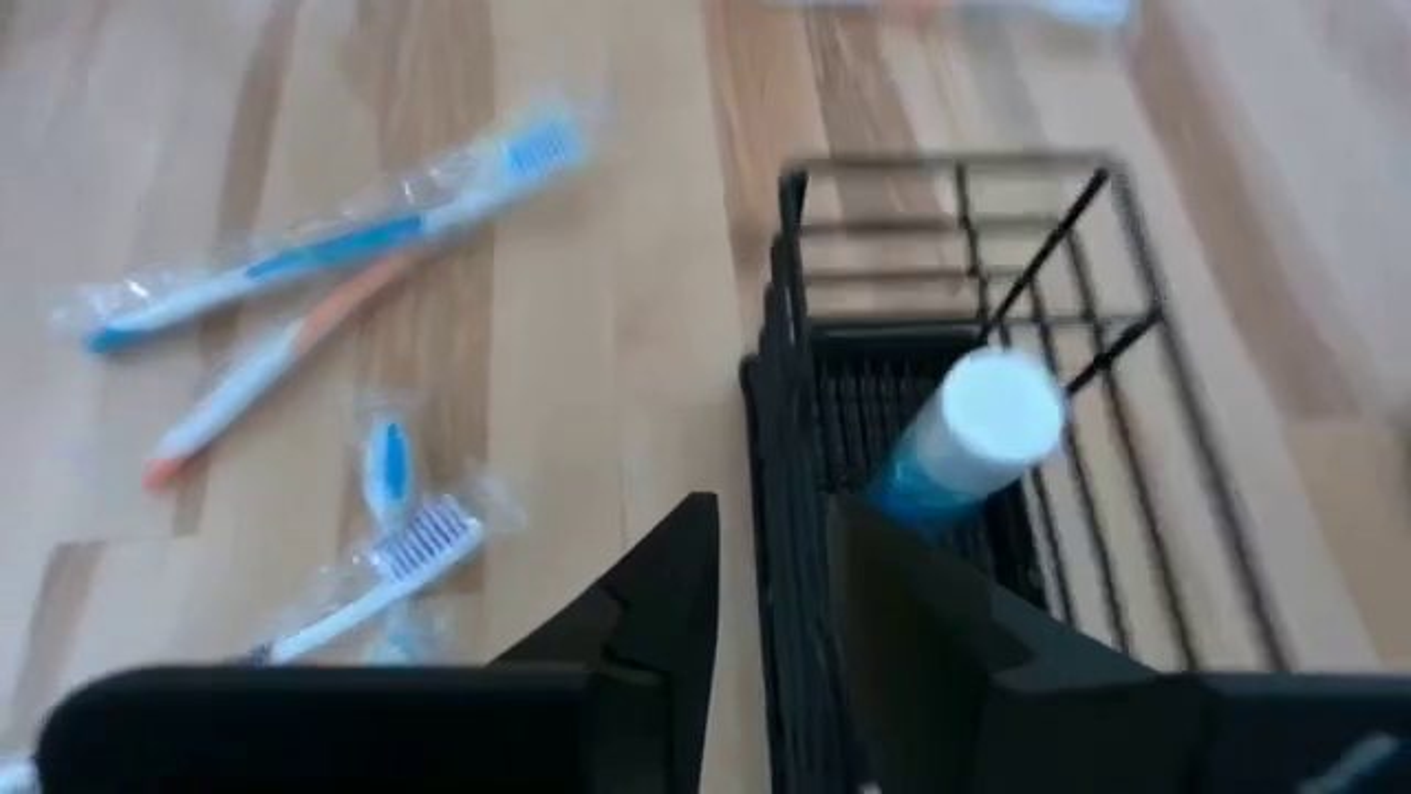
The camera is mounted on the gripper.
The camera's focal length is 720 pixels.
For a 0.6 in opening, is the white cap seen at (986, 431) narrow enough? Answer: Nope.
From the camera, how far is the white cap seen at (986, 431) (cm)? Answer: Around 12.8 cm.
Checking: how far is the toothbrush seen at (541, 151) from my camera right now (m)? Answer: Around 0.254 m.
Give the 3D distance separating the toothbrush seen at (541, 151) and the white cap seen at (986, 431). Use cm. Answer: Around 19.1 cm.
